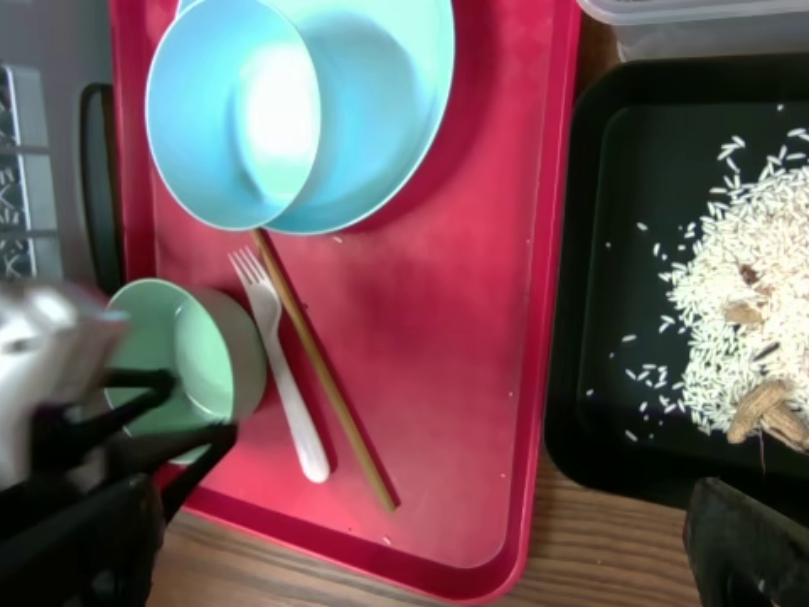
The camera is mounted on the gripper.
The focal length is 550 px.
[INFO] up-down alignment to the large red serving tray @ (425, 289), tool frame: 5.2cm down
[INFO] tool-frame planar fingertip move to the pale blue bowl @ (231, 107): 12.1cm left, 4.1cm up
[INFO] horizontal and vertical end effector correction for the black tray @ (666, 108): 11.0cm right, 4.8cm up
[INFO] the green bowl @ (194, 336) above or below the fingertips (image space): above
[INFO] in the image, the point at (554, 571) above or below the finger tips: below
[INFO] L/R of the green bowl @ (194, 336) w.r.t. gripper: left
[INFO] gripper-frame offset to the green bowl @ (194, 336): 16.3cm left, 11.1cm down, 26.7cm forward
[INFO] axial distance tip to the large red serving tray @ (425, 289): 21.6cm
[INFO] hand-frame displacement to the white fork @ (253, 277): 11.1cm left, 6.1cm down, 25.4cm forward
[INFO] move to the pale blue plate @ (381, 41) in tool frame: 2.4cm left, 7.7cm up, 25.4cm forward
